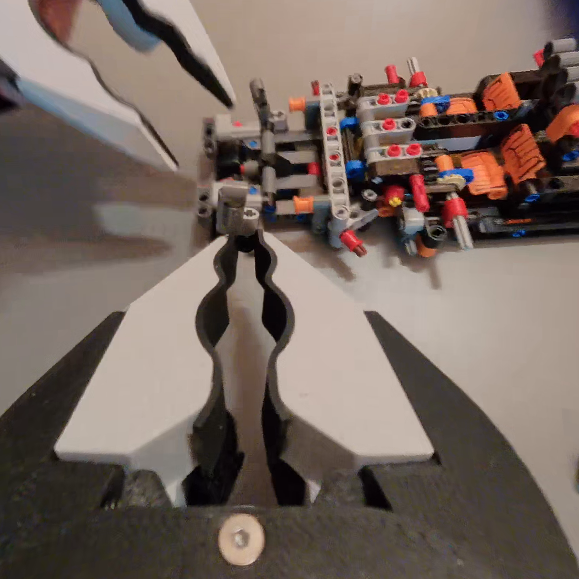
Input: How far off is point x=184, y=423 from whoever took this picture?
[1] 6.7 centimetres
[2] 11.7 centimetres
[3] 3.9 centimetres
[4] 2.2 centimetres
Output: [1]
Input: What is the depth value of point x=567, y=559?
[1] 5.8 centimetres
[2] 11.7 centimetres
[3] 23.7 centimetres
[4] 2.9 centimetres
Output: [1]
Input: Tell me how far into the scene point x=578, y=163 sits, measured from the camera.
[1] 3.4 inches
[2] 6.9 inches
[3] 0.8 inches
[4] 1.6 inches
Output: [2]
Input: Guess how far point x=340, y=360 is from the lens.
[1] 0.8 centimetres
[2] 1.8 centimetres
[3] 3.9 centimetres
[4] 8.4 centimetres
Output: [4]
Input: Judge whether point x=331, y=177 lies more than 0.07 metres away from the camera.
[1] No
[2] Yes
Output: [2]
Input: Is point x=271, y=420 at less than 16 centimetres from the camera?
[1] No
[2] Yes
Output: [2]
